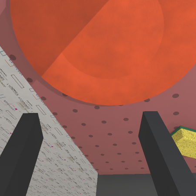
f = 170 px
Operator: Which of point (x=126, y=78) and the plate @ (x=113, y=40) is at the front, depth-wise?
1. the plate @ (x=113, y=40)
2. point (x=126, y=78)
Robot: 1
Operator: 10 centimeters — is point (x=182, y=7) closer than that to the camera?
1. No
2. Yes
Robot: 1
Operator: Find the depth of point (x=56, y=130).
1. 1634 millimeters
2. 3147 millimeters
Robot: 1
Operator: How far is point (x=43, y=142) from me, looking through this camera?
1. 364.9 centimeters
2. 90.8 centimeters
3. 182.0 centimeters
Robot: 3
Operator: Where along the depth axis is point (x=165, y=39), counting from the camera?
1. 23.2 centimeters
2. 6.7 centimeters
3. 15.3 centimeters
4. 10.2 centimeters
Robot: 1
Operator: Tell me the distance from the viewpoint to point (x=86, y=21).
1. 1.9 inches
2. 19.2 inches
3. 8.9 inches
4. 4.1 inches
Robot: 3
